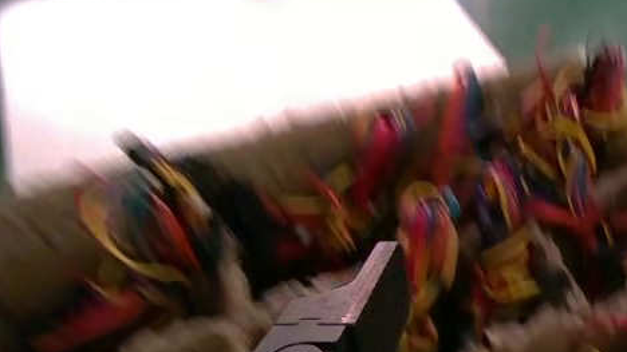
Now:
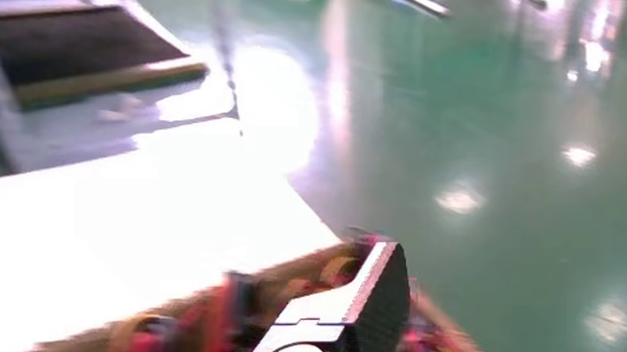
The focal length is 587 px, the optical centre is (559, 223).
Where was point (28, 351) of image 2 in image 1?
[281, 131]
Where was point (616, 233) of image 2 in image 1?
out of view
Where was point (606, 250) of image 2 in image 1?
out of view
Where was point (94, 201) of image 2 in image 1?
[278, 4]
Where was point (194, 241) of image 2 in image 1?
[371, 55]
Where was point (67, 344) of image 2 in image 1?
[314, 123]
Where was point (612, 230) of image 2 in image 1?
out of view
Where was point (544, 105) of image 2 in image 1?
out of view
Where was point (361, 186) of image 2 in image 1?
[502, 28]
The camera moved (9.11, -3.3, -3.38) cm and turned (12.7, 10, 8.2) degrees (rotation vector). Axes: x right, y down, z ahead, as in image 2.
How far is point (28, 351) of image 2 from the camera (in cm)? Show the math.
In image 1: (281, 131)
Lens distortion: too large to triangulate
Depth ≈ 33.3 cm
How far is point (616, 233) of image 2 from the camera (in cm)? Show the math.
In image 1: out of view, so can't triangulate
Depth ≈ 203.3 cm
